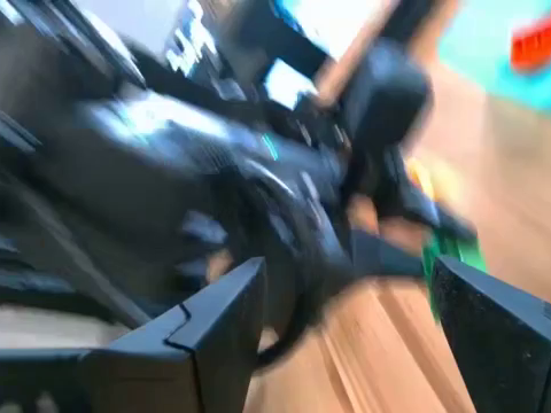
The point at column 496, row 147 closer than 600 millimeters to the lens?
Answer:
yes
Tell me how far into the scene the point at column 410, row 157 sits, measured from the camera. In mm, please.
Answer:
It's 412 millimeters away.
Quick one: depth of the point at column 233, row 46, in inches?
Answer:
It's about 33.6 inches away.
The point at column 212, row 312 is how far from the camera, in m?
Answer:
Estimated at 0.073 meters.
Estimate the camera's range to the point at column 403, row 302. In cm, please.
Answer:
35.4 centimeters.
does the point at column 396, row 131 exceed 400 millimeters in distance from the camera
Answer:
no
